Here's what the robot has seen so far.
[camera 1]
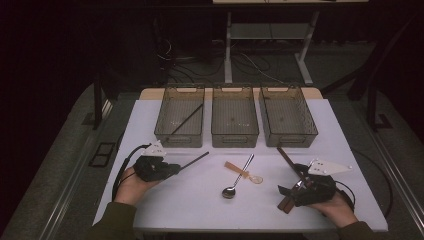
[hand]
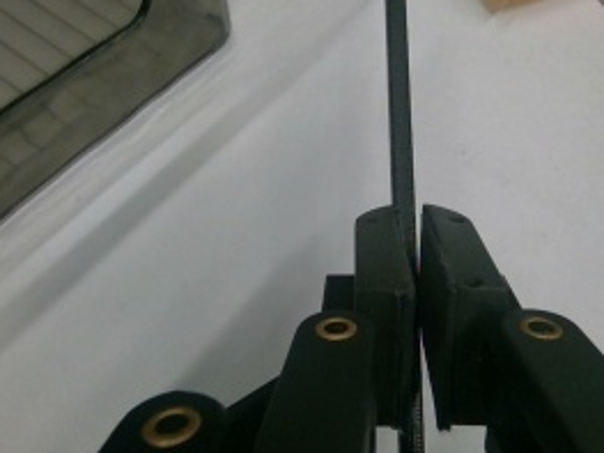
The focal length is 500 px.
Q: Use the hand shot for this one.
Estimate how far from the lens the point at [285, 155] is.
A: Approximately 6.7 inches.
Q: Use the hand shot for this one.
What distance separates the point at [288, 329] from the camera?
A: Approximately 5.7 inches.
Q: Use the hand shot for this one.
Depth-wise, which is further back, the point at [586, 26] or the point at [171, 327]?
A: The point at [586, 26].
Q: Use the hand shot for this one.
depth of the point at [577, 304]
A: Approximately 5.8 inches.
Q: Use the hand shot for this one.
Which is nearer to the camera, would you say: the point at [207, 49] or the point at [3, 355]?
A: The point at [3, 355].
